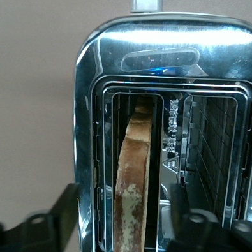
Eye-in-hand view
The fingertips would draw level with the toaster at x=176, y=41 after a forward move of 9 mm.
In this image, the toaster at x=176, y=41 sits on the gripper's right.
